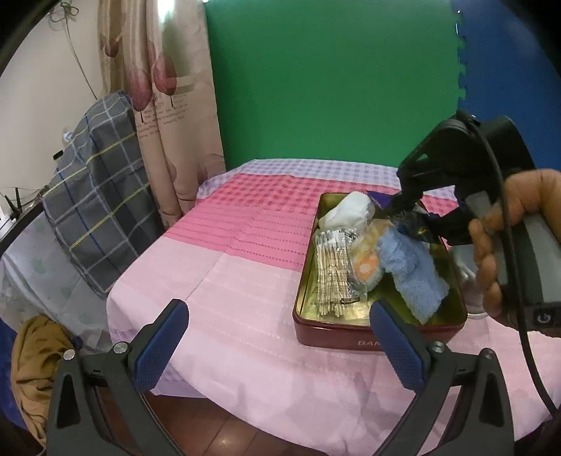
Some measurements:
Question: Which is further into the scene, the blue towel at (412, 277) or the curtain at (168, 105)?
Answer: the curtain

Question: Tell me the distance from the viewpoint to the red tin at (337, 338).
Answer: 18.0 cm

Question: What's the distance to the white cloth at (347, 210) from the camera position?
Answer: 28.8 cm

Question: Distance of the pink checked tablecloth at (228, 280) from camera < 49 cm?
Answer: yes

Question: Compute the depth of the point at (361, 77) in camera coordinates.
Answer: 41.8 cm

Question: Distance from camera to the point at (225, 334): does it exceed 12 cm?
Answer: yes

